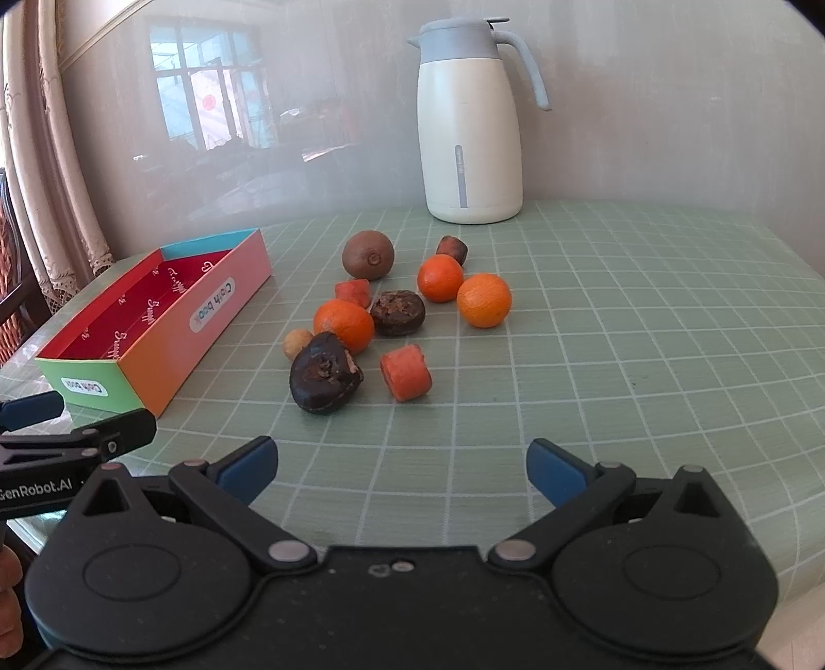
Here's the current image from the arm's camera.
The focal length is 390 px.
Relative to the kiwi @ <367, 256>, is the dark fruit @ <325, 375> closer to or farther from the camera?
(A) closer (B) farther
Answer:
(A) closer
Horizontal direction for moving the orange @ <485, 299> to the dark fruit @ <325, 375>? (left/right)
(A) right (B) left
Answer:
(B) left
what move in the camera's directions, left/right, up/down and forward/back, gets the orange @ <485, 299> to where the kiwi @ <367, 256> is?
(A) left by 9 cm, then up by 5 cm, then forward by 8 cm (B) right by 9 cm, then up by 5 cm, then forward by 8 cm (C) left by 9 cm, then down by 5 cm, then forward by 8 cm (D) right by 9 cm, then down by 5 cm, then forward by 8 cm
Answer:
(A) left by 9 cm, then up by 5 cm, then forward by 8 cm
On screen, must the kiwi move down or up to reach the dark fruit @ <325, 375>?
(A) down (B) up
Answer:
(A) down
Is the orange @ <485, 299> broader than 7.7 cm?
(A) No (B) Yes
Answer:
(A) No
